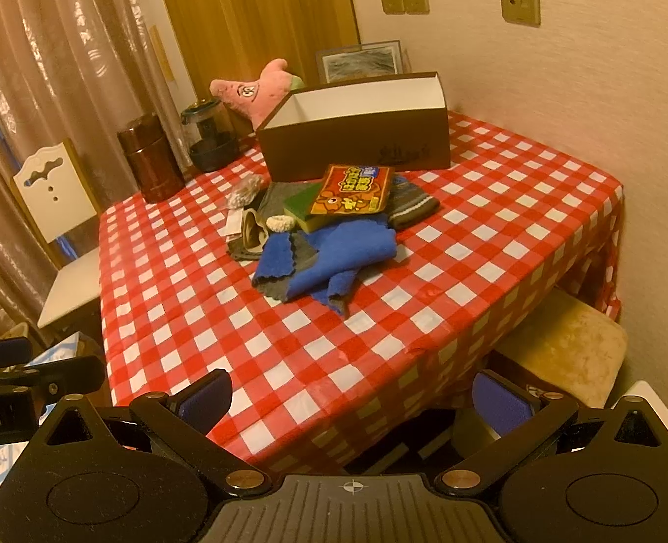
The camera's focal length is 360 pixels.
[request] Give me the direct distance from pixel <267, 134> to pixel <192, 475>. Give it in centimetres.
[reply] About 63.6 centimetres apart.
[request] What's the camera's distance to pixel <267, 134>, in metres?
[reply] Around 0.618 metres.
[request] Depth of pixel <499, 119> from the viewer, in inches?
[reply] Depth: 27.2 inches.
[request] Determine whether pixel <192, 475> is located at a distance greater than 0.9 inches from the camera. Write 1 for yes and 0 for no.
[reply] 1
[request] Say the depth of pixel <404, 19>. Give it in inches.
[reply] Pixel <404, 19> sits about 29.5 inches away.
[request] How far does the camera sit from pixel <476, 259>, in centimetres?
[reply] The camera is 43.6 centimetres from pixel <476, 259>.
